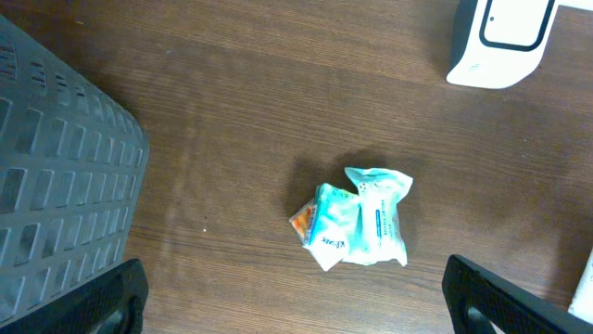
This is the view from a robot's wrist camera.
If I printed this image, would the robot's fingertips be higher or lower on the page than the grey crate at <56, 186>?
In the image, the robot's fingertips appear lower than the grey crate at <56, 186>.
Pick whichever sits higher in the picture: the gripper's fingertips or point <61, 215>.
Point <61, 215> is higher in the picture.
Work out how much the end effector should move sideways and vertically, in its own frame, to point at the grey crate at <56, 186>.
Aligning the claw with the grey crate at <56, 186> in the end effector's frame takes 17.5 cm to the left and 3.6 cm down.
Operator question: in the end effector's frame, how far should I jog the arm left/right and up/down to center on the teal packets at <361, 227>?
You'd move 7.5 cm to the right and 14.1 cm down.
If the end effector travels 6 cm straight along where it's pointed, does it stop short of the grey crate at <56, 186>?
Yes
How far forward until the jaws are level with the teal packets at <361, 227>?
Approximately 20.9 cm.
